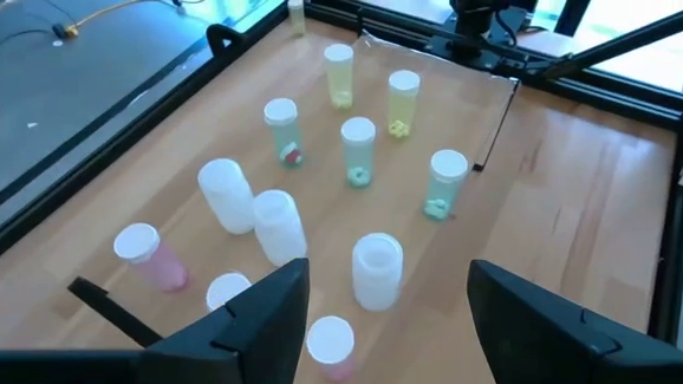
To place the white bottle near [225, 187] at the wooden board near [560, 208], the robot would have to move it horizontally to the right in the image.
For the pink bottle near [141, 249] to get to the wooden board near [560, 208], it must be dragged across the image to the right.
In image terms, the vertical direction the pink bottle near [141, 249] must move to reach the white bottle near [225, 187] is up.
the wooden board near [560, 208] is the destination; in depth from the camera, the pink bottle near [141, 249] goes farther
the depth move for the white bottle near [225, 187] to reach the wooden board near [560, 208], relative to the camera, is farther
